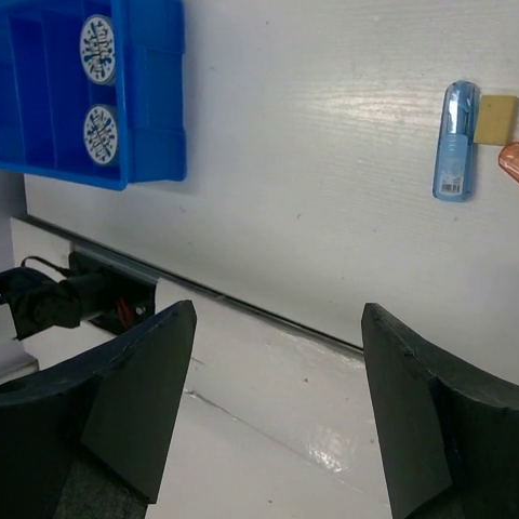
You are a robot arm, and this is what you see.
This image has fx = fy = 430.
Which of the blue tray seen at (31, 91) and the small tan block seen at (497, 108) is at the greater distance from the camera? The blue tray.
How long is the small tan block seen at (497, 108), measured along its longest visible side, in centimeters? 3.3 centimetres.
